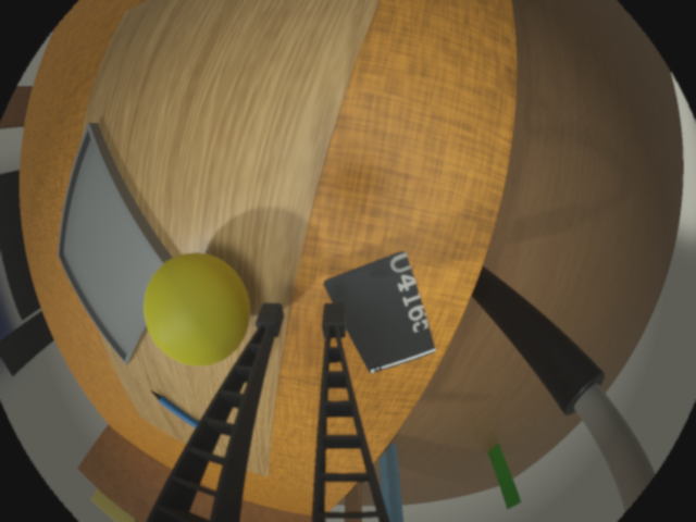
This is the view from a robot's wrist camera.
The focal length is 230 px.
the marker near (x=175, y=409) camera depth ... 21 cm
the card near (x=383, y=312) vs the ball near (x=197, y=309) closest ... The ball
distance from camera to point (x=547, y=134) ... 71 cm
point (x=527, y=396) vs the tray near (x=108, y=246) closest ... The tray near (x=108, y=246)
line length point (x=384, y=220) to the tray near (x=108, y=246) ... 25 cm
distance from camera to point (x=233, y=224) ... 13 cm
direct distance point (x=547, y=134)–the ball near (x=197, y=309) ... 136 cm
farther from lens, point (x=228, y=104) or point (x=432, y=364) ... Point (x=432, y=364)
